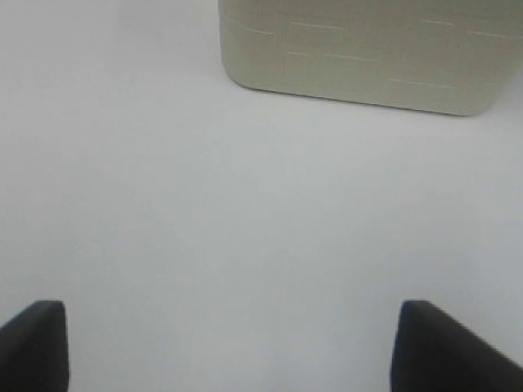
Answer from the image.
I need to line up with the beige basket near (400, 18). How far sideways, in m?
0.104 metres right
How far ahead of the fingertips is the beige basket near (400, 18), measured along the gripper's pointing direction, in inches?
10.0 inches
